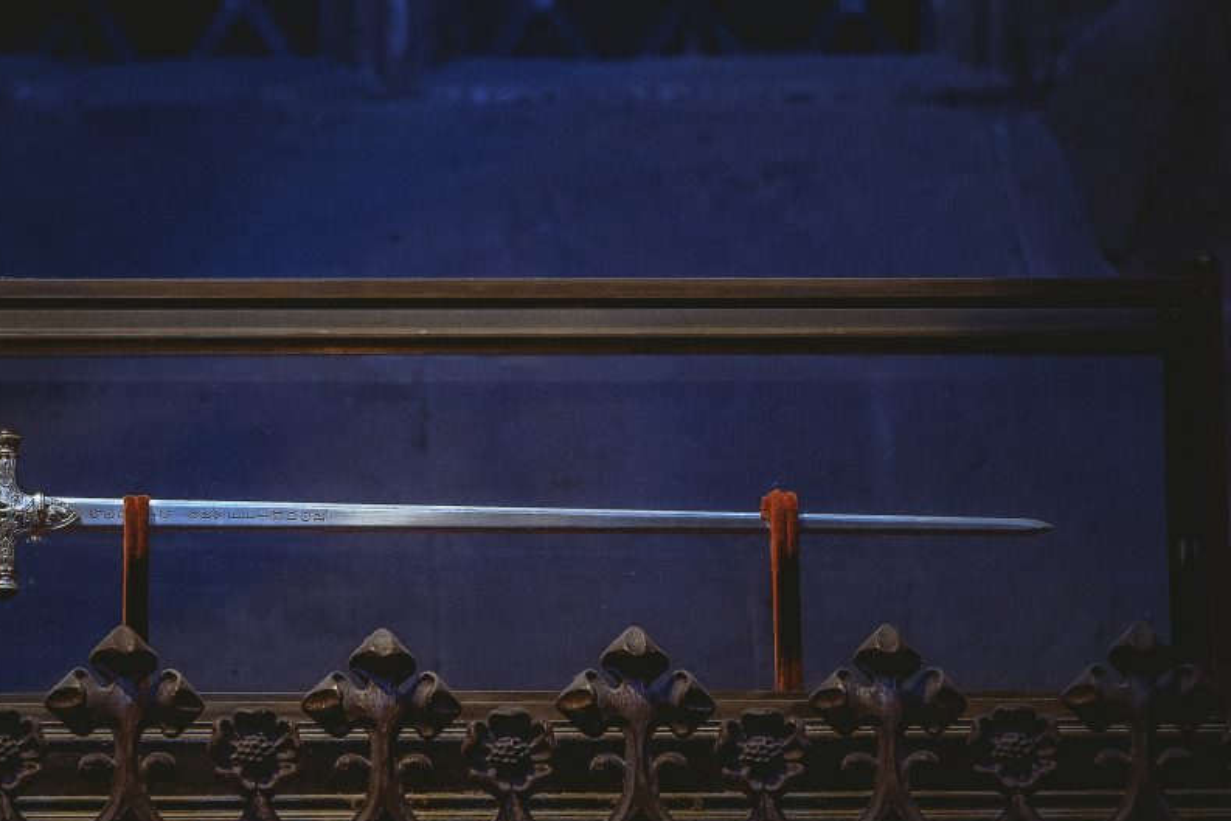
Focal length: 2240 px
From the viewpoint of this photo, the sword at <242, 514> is 1.7 meters away.
